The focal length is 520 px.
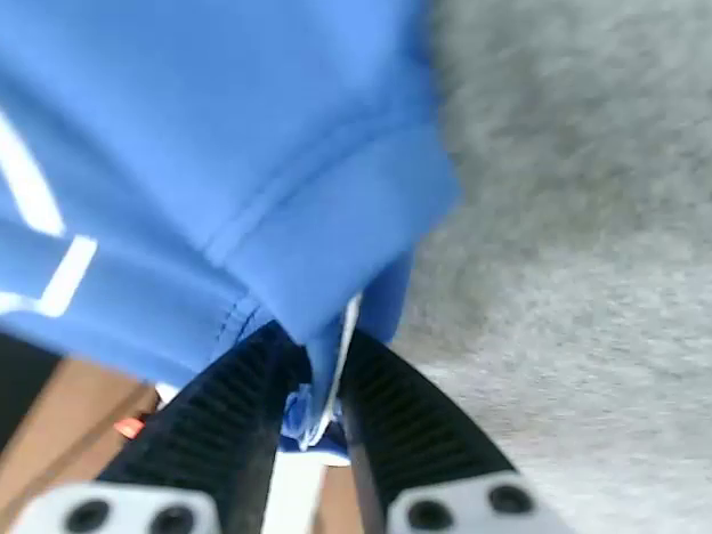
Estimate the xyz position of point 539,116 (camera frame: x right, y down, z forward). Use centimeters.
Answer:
(3.5, -2.9, 10.0)

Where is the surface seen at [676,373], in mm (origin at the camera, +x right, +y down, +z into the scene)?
(103, 34, 168)

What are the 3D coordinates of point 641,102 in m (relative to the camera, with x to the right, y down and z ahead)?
(0.051, -0.029, 0.093)

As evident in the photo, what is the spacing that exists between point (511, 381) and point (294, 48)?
0.149 meters

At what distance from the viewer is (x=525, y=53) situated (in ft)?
0.296

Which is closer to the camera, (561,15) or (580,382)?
(561,15)

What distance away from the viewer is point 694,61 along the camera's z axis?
85 millimetres

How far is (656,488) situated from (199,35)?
28.2 centimetres

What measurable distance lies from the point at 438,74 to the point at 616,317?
9.4 centimetres

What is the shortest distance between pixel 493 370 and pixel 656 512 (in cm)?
17.7

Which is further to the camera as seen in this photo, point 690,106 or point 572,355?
point 572,355

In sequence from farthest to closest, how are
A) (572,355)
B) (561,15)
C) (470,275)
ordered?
(572,355) → (470,275) → (561,15)

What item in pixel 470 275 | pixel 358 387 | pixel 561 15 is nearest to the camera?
pixel 561 15

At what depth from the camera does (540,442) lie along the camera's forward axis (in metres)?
0.237

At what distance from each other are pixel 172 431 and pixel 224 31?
2.76 inches

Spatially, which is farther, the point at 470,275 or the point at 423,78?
the point at 470,275

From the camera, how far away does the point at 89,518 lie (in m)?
0.073

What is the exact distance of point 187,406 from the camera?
0.096 meters

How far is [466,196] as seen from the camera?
12.1 centimetres

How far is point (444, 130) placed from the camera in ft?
0.345

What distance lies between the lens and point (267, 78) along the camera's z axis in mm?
93

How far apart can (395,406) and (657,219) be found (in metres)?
0.071

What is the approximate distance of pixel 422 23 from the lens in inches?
3.44
